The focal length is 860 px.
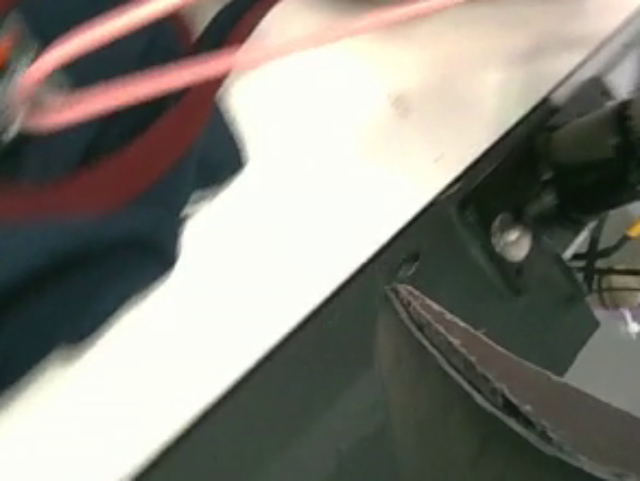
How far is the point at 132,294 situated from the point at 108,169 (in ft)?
0.145

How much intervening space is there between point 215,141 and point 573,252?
11.48 inches

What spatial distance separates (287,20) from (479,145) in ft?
0.493

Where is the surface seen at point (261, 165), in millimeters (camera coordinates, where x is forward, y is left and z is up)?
(440, 31, 39)

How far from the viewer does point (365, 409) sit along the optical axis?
0.446m

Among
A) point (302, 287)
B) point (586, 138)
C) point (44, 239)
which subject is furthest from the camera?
point (586, 138)

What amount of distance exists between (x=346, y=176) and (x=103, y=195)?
208mm

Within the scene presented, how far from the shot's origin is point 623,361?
22.83 inches

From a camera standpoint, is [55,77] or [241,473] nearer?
[55,77]

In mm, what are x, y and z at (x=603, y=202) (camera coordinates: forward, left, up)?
(547, -170, 24)

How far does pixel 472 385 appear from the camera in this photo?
10.0 centimetres

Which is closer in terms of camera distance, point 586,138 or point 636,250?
point 586,138

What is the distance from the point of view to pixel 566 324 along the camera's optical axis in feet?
1.823

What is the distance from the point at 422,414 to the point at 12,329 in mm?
180

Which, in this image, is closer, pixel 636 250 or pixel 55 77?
pixel 55 77

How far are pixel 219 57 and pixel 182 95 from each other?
0.027 meters

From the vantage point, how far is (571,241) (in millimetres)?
568

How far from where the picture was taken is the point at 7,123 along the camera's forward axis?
11.20 inches

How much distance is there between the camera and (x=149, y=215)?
11.79 inches

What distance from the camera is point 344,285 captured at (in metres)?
0.456

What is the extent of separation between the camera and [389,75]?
1.678 feet

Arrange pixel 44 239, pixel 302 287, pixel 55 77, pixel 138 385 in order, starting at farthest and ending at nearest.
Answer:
pixel 302 287
pixel 138 385
pixel 55 77
pixel 44 239

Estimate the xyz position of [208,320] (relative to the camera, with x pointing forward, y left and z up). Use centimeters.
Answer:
(40.2, 5.3, -3.7)
